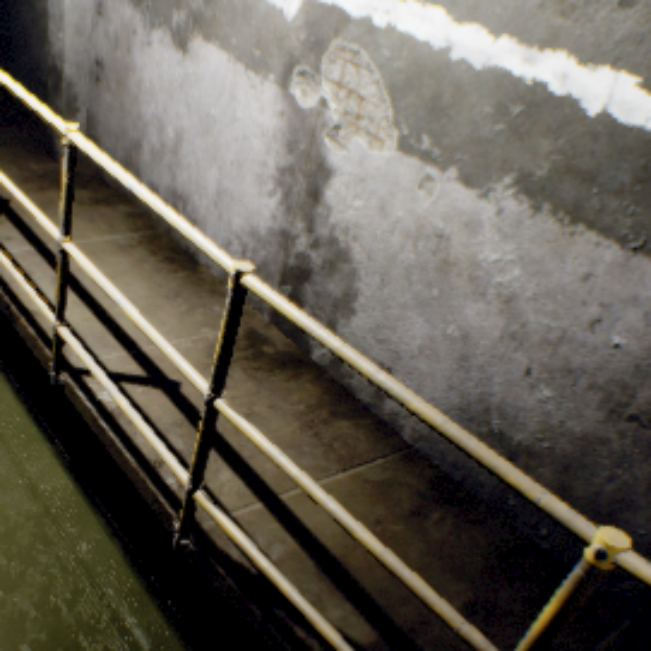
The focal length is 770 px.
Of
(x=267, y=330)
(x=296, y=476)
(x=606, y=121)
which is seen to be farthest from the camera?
(x=267, y=330)

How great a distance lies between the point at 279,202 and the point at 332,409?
4.00 ft

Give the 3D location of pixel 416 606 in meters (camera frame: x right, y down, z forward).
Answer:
(0.35, 1.14, 3.12)

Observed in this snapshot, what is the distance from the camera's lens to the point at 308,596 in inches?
118

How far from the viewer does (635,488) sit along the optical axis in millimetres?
3299

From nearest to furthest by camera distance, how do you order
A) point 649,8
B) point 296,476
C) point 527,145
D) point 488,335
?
point 296,476 < point 649,8 < point 527,145 < point 488,335

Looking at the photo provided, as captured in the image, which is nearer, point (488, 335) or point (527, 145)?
point (527, 145)

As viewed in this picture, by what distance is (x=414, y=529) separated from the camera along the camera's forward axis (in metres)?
3.51

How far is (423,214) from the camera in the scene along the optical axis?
3749mm

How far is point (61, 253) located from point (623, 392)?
2.43 meters

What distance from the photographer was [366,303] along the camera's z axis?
4.11m

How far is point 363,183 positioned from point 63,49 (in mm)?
2949

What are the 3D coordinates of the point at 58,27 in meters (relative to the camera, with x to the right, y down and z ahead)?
(-1.96, -2.15, 5.58)

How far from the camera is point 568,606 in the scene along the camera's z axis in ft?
6.21

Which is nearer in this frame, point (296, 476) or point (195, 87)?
point (296, 476)

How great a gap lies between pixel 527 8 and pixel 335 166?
3.93ft

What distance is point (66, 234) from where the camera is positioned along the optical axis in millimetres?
3415

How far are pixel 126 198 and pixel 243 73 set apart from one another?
5.52 feet

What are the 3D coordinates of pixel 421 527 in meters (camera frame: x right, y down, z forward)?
(0.41, 0.92, 3.53)

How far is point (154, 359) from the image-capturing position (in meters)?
4.10

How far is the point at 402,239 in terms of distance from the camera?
3.87 m

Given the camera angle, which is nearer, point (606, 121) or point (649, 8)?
point (649, 8)

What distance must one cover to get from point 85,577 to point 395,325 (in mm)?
2100
